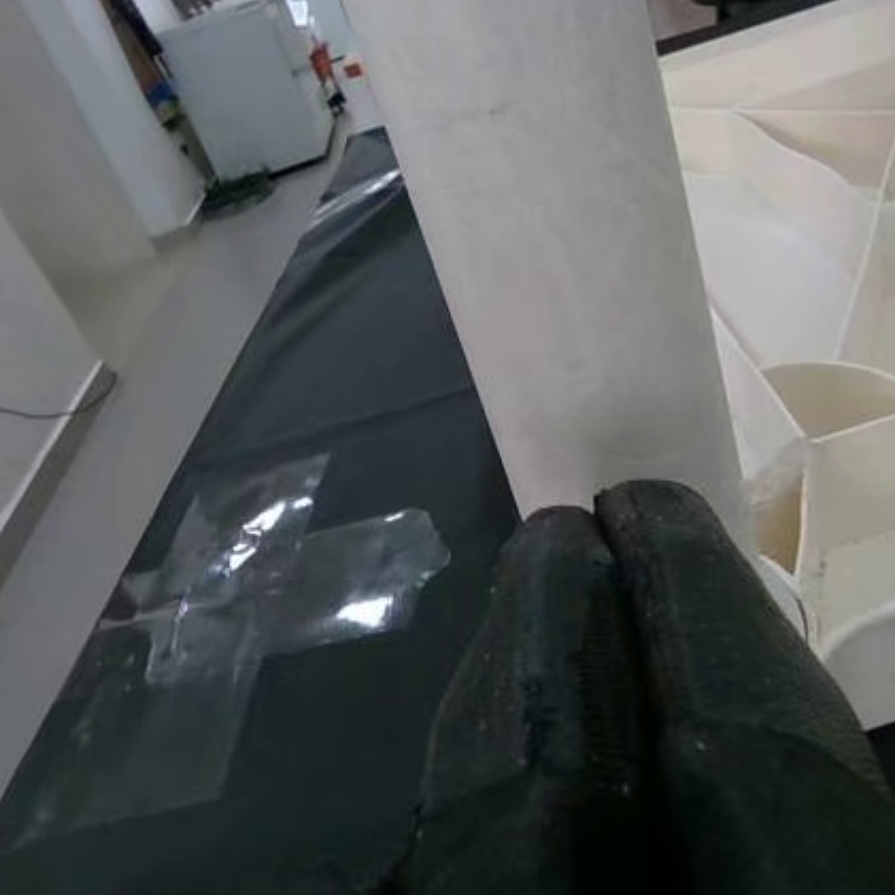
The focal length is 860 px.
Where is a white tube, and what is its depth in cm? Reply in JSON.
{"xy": [511, 54], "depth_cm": 8.9}
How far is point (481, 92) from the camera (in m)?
0.091
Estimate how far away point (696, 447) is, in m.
0.107
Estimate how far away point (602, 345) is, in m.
0.099
